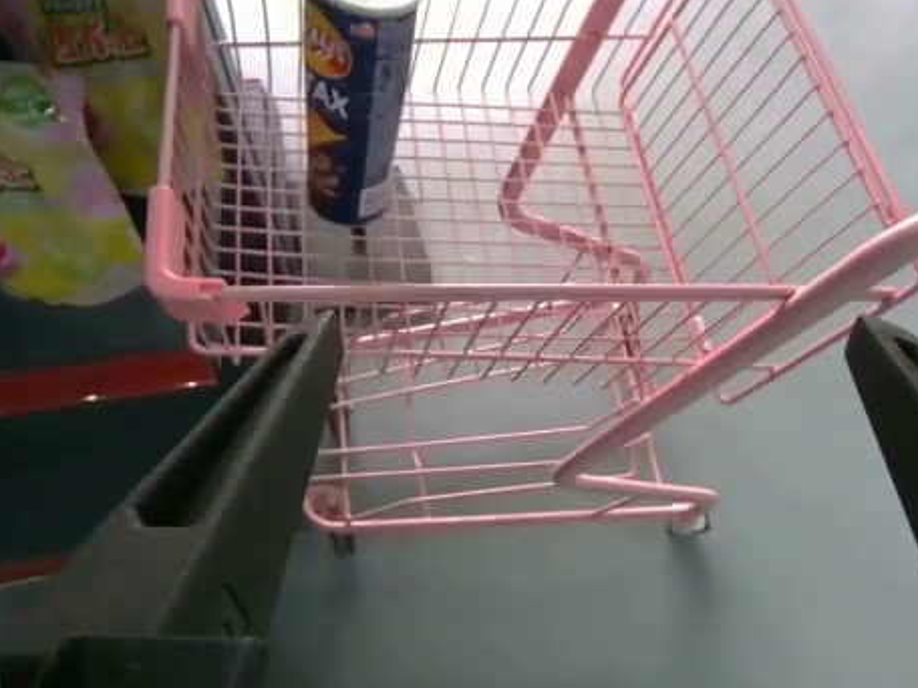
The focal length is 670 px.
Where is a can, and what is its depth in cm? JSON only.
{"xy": [357, 39], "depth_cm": 39.3}
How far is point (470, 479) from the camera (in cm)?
106.5
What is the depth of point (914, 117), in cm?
172.0
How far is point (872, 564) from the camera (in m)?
1.16
